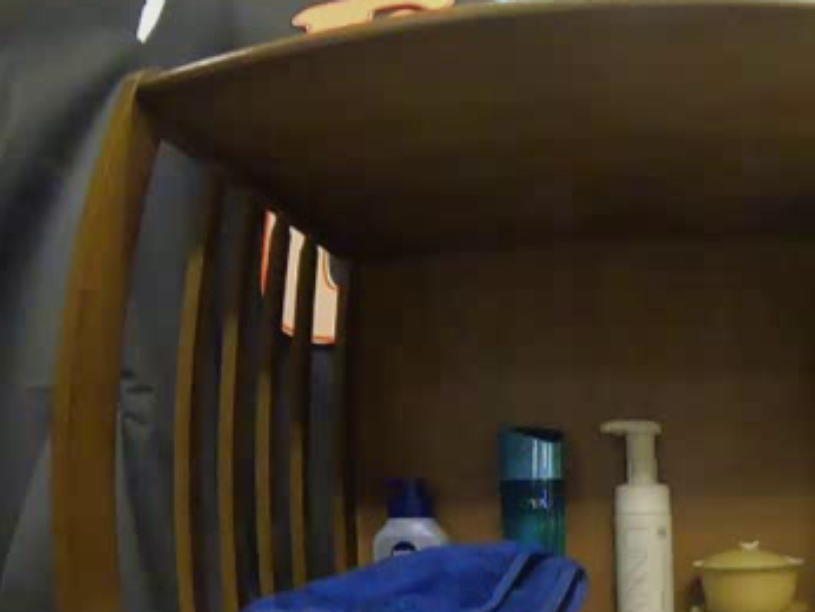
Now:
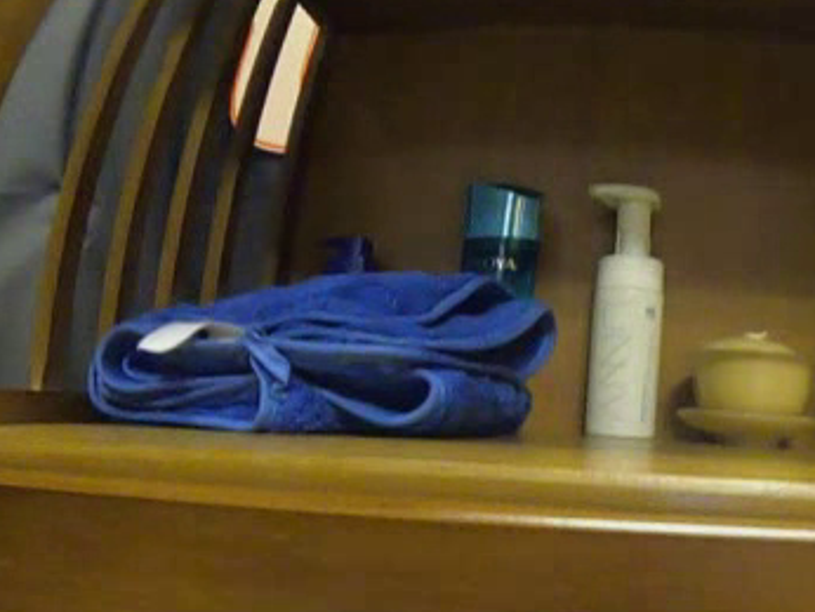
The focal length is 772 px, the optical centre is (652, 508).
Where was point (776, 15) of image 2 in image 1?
[741, 227]
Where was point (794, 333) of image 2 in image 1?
[783, 532]
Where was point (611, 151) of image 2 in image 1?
[613, 372]
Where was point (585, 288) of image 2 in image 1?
[606, 510]
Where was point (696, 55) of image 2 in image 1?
[676, 272]
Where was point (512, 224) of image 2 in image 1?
[539, 467]
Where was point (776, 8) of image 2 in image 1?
[740, 222]
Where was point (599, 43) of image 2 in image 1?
[590, 268]
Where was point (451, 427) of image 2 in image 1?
out of view
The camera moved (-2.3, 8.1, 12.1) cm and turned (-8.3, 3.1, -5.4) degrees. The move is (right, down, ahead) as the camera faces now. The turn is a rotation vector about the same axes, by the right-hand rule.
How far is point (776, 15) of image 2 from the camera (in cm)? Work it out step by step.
Match in image 1: (741, 227)
Lens distortion: too large to triangulate
Estimated depth ≈ 51.6 cm
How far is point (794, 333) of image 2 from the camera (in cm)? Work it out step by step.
Match in image 1: (783, 532)
Lens distortion: too large to triangulate
Estimated depth ≈ 57.4 cm
